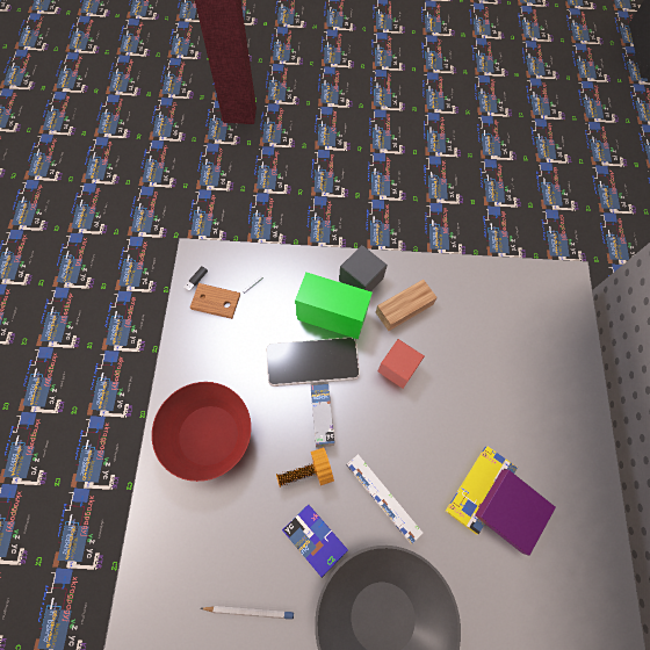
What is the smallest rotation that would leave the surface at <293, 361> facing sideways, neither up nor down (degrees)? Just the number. 90
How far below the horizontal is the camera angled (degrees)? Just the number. 69
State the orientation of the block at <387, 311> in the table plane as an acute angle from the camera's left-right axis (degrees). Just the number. 32
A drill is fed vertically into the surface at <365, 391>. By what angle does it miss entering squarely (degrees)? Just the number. 0
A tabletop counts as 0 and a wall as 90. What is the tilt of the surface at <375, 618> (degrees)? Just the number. 0
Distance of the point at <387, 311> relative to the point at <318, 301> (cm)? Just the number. 11.7
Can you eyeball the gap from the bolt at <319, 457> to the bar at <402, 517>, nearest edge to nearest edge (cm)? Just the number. 2.5
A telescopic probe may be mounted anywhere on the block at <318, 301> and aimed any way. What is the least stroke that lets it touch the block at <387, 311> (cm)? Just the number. 1.3
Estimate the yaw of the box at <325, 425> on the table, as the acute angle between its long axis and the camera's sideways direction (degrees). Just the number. 84
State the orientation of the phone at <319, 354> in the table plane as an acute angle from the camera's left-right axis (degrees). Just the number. 5
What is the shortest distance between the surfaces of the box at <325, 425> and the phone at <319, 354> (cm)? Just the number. 1.0
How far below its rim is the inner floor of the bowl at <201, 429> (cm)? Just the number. 4.8
